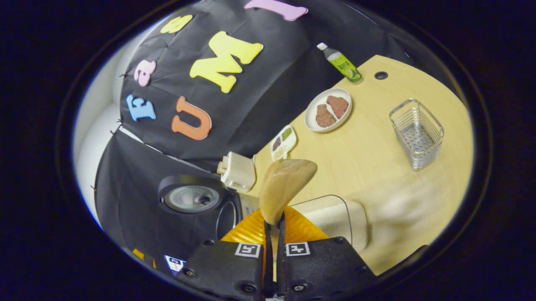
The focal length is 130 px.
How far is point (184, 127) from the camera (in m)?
0.76
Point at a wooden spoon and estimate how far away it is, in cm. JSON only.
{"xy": [286, 183], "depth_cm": 8.8}
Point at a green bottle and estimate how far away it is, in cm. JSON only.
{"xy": [341, 62], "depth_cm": 28.9}
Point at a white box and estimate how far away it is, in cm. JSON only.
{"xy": [238, 171], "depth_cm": 61.1}
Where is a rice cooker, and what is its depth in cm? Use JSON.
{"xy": [197, 200], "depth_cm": 37.7}
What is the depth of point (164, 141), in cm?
81.6
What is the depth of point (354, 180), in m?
0.28
